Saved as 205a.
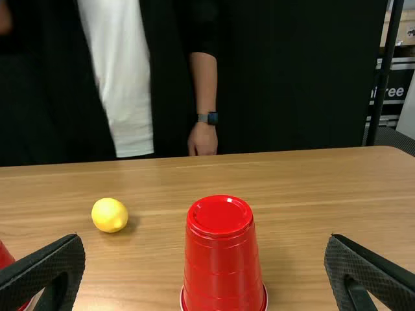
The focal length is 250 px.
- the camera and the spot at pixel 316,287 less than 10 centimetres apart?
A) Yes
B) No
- B
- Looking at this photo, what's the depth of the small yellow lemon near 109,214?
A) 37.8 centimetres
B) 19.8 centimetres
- A
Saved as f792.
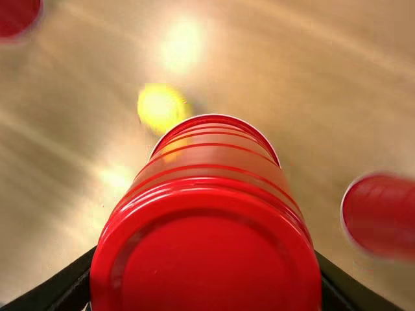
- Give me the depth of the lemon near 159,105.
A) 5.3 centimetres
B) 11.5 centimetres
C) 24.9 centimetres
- C
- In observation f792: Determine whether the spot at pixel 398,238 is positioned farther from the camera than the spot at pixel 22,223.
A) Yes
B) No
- B
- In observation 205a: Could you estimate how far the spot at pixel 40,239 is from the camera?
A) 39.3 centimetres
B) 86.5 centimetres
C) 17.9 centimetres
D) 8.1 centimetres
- A
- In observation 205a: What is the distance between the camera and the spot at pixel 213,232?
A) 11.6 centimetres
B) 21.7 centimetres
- B
